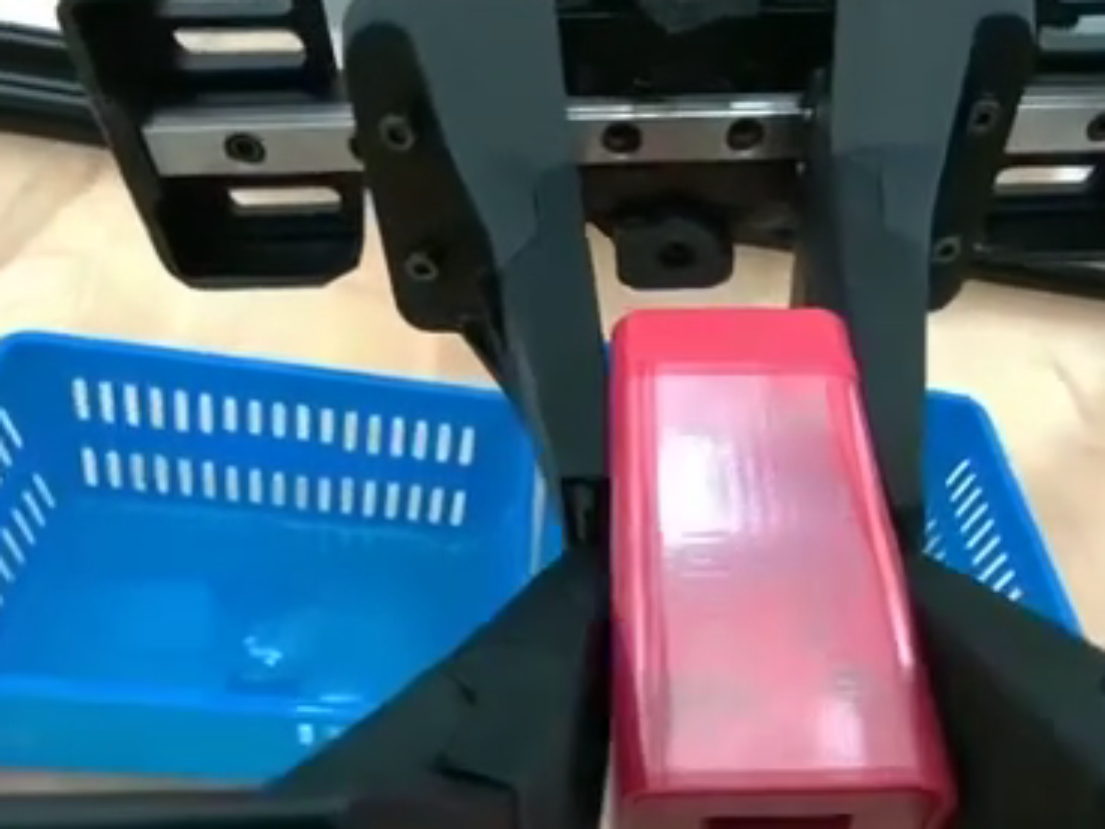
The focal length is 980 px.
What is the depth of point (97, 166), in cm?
43.4
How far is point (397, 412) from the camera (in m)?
0.291
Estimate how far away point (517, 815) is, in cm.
6.1
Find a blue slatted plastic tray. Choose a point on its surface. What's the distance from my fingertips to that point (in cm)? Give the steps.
Where the fingertips would meet: pixel (732, 573), depth ~ 11.0 cm
Blue slatted plastic tray: pixel (64, 641), depth ~ 26.4 cm
Forward = object depth - fingertip depth = 26.4 - 11.0 = 15.4 cm
Right of the fingertips ~ -16.8 cm
Down from the fingertips ~ 4.6 cm
Distance = sqrt(forward**2 + right**2 + down**2) = sqrt(15.4**2 + (-16.8)**2 + 4.6**2) = 23.2 cm
